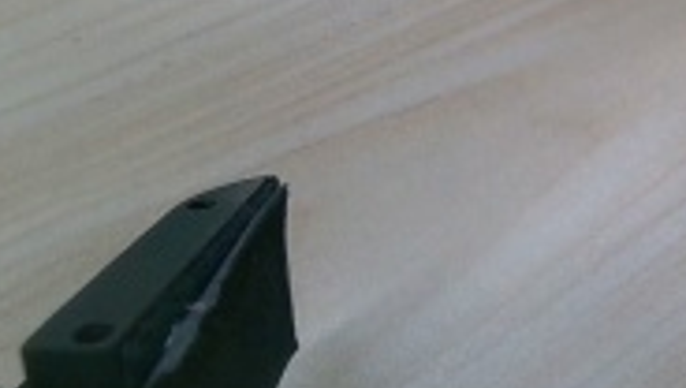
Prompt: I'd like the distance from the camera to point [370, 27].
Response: around 0.156 meters

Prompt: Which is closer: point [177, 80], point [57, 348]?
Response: point [57, 348]

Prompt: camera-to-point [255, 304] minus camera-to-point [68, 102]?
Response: around -0.063 meters

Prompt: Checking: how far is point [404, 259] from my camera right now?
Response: around 0.135 meters

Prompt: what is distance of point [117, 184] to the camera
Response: around 0.147 meters

